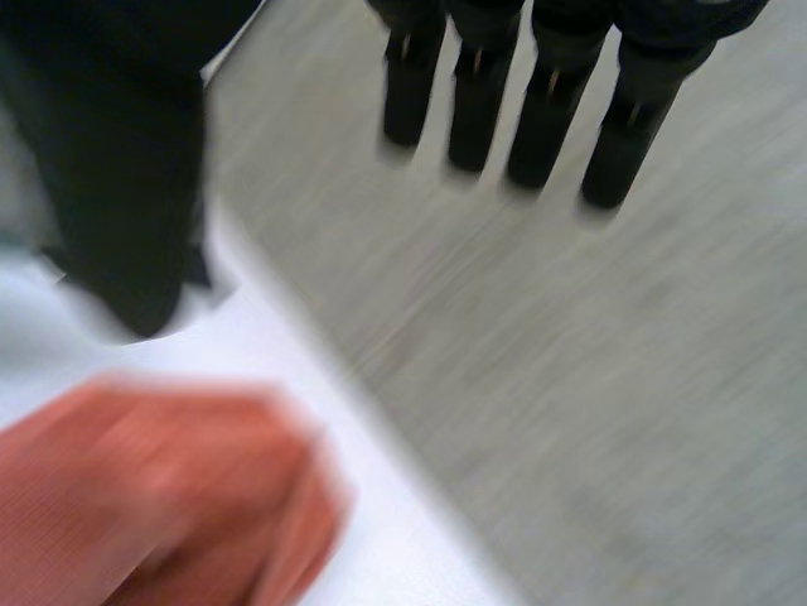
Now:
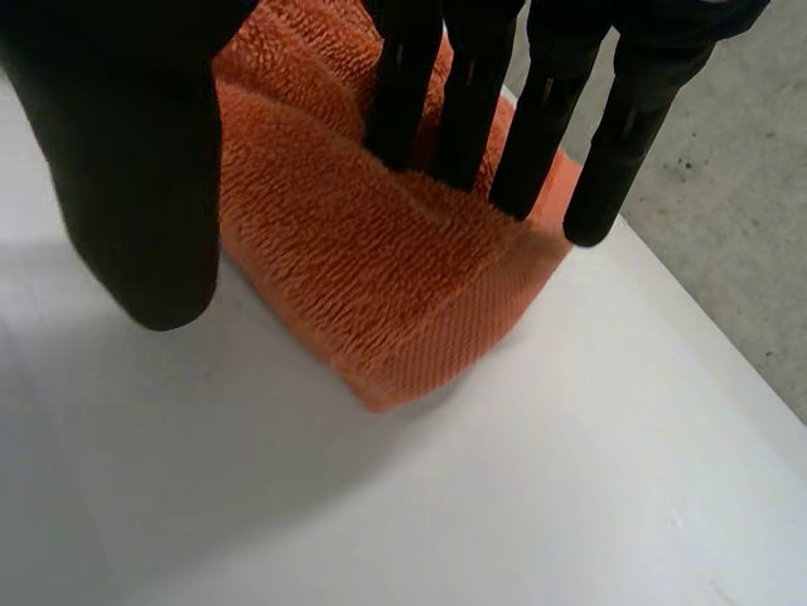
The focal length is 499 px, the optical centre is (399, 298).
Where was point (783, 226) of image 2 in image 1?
[557, 493]
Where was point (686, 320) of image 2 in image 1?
[492, 577]
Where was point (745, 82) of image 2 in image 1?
[524, 388]
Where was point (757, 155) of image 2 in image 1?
[536, 440]
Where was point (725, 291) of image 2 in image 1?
[526, 537]
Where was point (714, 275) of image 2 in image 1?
[518, 525]
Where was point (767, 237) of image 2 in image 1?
[548, 500]
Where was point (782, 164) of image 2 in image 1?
[551, 449]
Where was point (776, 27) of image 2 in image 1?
[536, 356]
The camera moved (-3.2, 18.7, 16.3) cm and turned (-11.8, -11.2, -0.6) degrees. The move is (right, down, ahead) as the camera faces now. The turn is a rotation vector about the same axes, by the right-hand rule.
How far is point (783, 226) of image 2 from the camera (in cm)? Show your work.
Same point in image 1: (557, 493)
Lens distortion: small
Corrected for the turn = (557, 493) rotated by (11.8, 11.2, 0.6) degrees = (658, 395)
Disparity in y = 395 - 226 = 169 px
Pixels from centre = 395 - 298 = 97 px
Depth = (focal length * move down - pixels from centre * move ahead) / disparity = (499 * 18.7 - 97 * 16.3) / 169 = (9331.3 - 1581.1) / 169 = 7750.2 / 169 = 45.9 cm
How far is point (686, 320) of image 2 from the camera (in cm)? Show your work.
Same point in image 1: (492, 577)
Lens distortion: small
Corrected for the turn = (492, 577) rotated by (11.8, 11.2, 0.6) degrees = (583, 467)
Disparity in y = 467 - 320 = 147 px
Pixels from centre = 467 - 298 = 169 px
Depth = (focal length * move down - pixels from centre * move ahead) / disparity = (499 * 18.7 - 169 * 16.3) / 147 = (9331.3 - 2754.7) / 147 = 6576.6 / 147 = 44.7 cm
